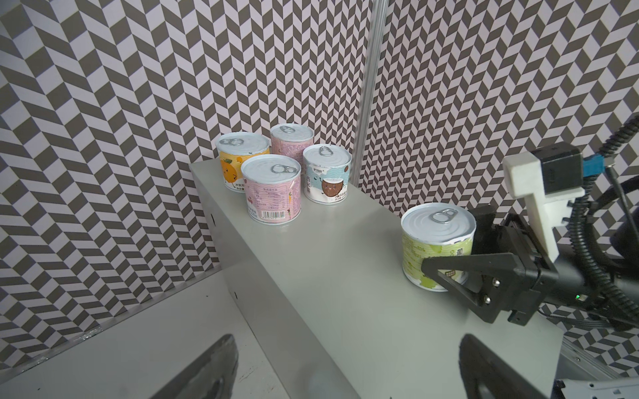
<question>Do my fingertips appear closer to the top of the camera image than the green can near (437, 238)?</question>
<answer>No.</answer>
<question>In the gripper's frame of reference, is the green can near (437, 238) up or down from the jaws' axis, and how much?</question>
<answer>In the tool frame, the vertical correction needed to align with the green can near (437, 238) is 1.1in down.</answer>
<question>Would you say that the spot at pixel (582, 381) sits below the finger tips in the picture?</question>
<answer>Yes.</answer>
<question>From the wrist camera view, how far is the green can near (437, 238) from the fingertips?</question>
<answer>The fingertips are 6.4in from the green can near (437, 238).</answer>
